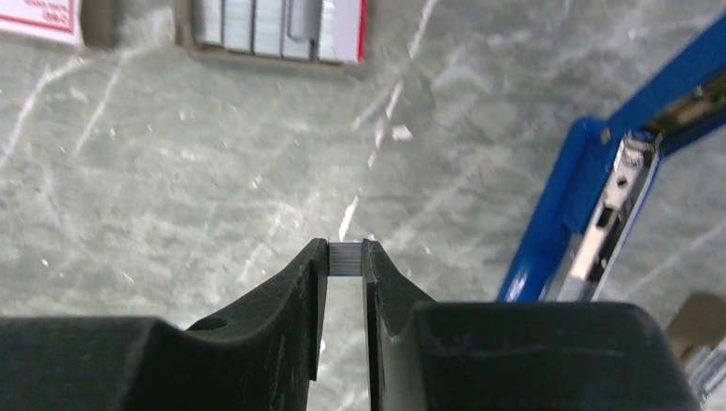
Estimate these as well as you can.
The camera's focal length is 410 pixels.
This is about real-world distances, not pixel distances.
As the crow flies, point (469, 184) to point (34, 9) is 206 mm.
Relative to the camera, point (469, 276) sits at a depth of 208 mm.
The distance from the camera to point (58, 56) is 190 mm.
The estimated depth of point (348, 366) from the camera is 229 mm.
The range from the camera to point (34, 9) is 169 mm.
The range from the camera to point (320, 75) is 184 mm.
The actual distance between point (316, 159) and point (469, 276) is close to 98 mm.
